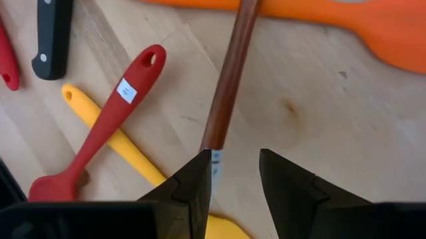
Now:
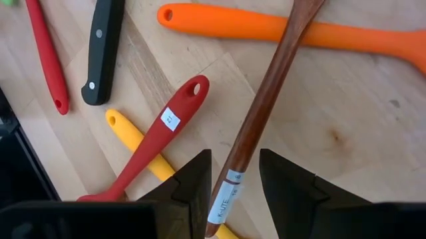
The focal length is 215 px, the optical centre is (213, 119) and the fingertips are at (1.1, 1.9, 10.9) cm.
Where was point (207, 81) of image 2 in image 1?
[163, 51]
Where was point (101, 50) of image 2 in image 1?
[51, 18]
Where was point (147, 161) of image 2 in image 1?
[106, 137]
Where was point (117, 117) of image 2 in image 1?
[74, 92]
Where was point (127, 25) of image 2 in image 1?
out of view
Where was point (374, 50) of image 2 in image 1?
[324, 20]
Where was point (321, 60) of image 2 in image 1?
[275, 30]
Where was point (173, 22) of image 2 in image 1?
out of view
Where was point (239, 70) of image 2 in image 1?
[199, 42]
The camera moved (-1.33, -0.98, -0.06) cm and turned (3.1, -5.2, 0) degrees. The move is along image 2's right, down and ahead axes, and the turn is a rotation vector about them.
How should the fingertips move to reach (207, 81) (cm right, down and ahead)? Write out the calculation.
Same point in image 1: (163, 51)
Lens distortion: small
With the camera's turn undone = (163, 51) rotated by (-3.1, 5.2, 0) degrees = (184, 65)
Shift in x = 184 - 207 = -23 px
Pixels from centre = 184 - 213 = -29 px
Depth = (focal length * move right - pixels from centre * move ahead) / shift = (215 * (-1.33) - (-29) * (-0.06)) / (-23) = (-285.95 - 1.74) / (-23) = -287.69 / (-23) = 12.5 cm
Right of the camera = (x - centre x) * depth / focal length = (207 - 213) * 12.5 / 215 = -0.3 cm
Down from the camera = (y - centre y) * depth / focal length = (81 - 119) * 12.5 / 215 = -2.2 cm
From the fingertips = (right, down, depth) - fingertips = (-0.3, -2.2, 12.5) - (1.1, 1.9, 10.9) = (-1.4, -4.1, 1.6) cm
Would closing now pinch that exact spot? no
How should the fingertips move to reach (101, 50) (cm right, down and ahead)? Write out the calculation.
Same point in image 1: (51, 18)
Lens distortion: small
With the camera's turn undone = (51, 18) rotated by (-3.1, 5.2, 0) degrees = (83, 37)
Shift in x = 83 - 101 = -18 px
Pixels from centre = 83 - 213 = -130 px
Depth = (focal length * move right - pixels from centre * move ahead) / shift = (215 * (-1.33) - (-130) * (-0.06)) / (-18) = (-285.95 - 7.8) / (-18) = -293.75 / (-18) = 16.3 cm
Right of the camera = (x - centre x) * depth / focal length = (101 - 213) * 16.3 / 215 = -8.5 cm
Down from the camera = (y - centre y) * depth / focal length = (50 - 119) * 16.3 / 215 = -5.2 cm
From the fingertips = (right, down, depth) - fingertips = (-8.5, -5.2, 16.3) - (1.1, 1.9, 10.9) = (-9.6, -7.1, 5.4) cm
Would closing now pinch that exact spot? no
